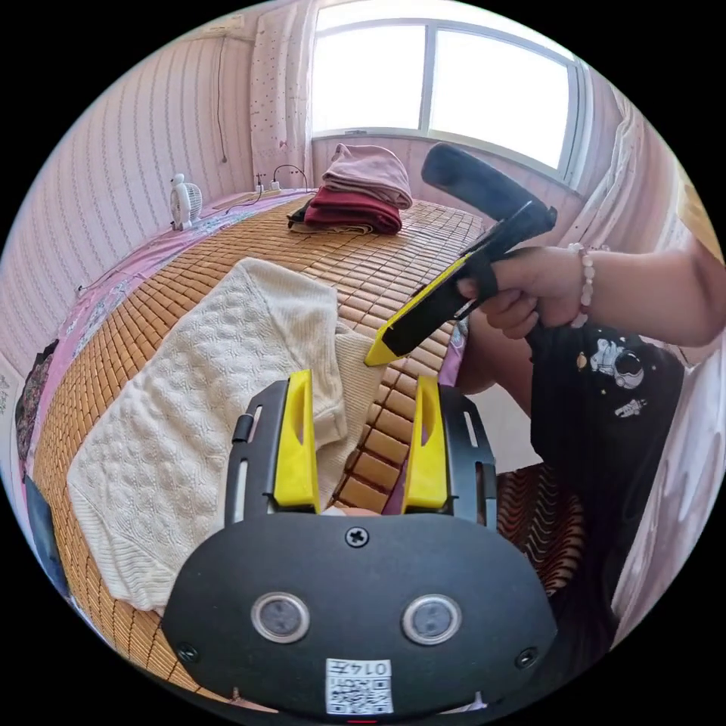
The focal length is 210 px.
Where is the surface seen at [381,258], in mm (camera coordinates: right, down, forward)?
(40, -262, 456)

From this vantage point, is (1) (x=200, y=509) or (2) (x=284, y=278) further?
(2) (x=284, y=278)

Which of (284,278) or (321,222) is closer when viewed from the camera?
(284,278)

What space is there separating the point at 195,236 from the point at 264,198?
0.60 m

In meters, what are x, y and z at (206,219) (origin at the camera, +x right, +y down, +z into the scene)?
(-0.938, -0.898, 0.859)

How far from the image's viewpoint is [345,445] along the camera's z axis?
0.687 feet

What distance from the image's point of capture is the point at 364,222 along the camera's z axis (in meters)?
0.52

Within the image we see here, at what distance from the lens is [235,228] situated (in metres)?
0.66

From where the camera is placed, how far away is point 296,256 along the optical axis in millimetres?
462

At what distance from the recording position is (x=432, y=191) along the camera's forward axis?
4.149ft

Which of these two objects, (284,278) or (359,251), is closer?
(284,278)

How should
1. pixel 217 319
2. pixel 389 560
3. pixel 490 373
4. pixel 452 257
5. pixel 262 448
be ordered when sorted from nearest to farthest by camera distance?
pixel 389 560 < pixel 262 448 < pixel 217 319 < pixel 490 373 < pixel 452 257

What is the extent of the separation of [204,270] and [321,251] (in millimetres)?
340

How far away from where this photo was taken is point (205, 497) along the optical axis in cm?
16.2

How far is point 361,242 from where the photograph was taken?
509 millimetres

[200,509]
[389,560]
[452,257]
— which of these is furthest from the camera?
[452,257]

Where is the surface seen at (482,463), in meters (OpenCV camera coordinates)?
(0.046, 0.036, 0.071)

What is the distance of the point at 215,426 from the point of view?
20.2cm

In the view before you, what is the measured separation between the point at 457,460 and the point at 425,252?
551mm

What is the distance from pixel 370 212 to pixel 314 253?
0.21 metres

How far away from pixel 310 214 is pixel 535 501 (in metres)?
0.86

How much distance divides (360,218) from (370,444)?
58.8cm

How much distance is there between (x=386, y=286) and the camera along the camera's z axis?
1.267 ft
